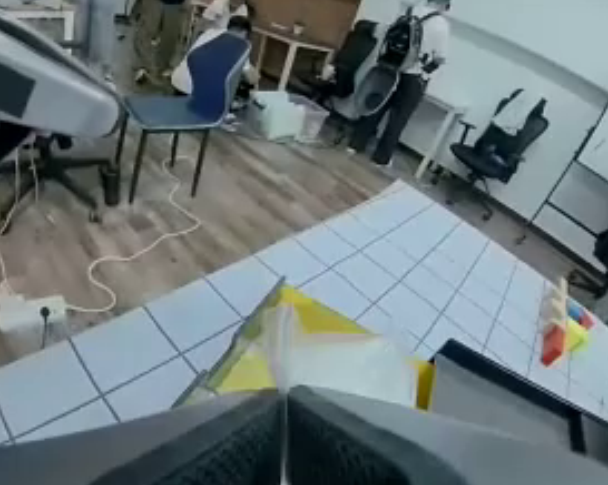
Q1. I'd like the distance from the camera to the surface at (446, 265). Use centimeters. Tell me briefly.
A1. Relative to the camera, the surface at (446, 265) sits at a depth of 50.3 centimeters.

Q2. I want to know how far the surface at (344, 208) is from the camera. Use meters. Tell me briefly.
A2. The surface at (344, 208) lies at roughly 2.168 meters from the camera.

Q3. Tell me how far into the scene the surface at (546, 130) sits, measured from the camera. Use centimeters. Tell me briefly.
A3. From where the picture was taken, the surface at (546, 130) is about 254.7 centimeters away.

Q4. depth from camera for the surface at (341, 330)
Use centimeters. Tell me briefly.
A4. The surface at (341, 330) is at a depth of 28.9 centimeters.

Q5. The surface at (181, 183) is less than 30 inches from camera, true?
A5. no

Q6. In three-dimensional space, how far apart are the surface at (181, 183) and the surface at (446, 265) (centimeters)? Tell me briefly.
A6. The straight-line distance between the surface at (181, 183) and the surface at (446, 265) is 162.6 centimeters.

